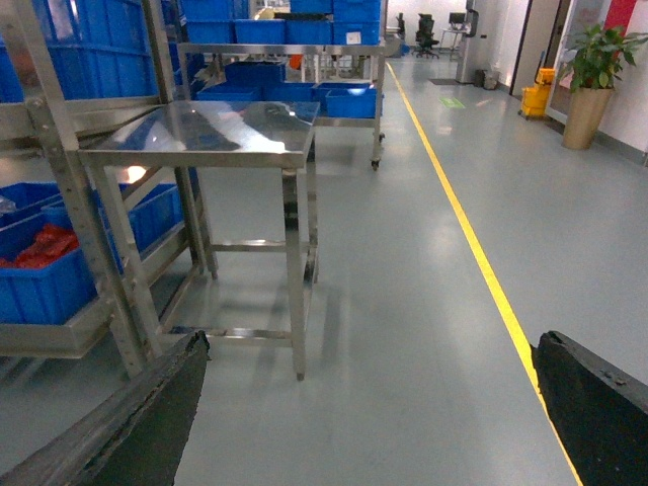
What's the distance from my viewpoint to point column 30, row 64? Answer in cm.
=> Roughly 82.4 cm.
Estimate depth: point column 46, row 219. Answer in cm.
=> Roughly 145.2 cm.
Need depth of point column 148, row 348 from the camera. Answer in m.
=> Roughly 1.347 m.
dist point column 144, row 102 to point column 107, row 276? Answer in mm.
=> Roughly 662 mm.
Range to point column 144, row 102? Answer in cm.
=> Roughly 141.1 cm.
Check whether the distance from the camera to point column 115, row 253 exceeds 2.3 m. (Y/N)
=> N.
